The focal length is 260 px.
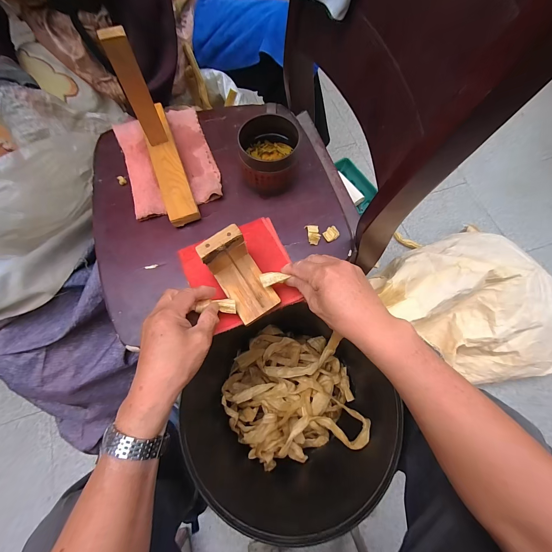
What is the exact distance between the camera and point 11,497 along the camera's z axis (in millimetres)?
714

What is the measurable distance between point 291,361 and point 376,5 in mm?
605

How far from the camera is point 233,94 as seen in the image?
0.632m

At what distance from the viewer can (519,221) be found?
0.922m

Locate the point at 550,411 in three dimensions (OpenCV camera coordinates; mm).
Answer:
(761, 374, 730)

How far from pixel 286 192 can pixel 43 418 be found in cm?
92.1

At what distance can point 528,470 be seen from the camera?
0.687 ft

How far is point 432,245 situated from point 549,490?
0.584m

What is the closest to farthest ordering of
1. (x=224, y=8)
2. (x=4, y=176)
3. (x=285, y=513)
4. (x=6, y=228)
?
(x=4, y=176) < (x=6, y=228) < (x=285, y=513) < (x=224, y=8)

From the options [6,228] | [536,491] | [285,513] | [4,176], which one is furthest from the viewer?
[285,513]

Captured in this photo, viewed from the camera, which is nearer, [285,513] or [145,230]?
[145,230]

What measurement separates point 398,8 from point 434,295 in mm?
441

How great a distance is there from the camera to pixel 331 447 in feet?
1.986

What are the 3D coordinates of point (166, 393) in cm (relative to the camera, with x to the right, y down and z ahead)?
(-10.7, 11.5, 25.8)

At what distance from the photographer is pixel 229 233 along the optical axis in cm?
33.0

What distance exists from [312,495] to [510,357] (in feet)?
1.779

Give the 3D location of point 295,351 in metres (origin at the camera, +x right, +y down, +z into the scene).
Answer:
(0.047, 0.183, 0.636)

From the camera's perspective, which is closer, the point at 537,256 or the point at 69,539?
the point at 69,539

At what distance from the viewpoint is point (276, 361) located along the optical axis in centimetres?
63.5

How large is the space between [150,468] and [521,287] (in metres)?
0.711

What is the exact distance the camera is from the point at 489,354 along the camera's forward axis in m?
0.613

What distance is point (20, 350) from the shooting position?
0.443 metres
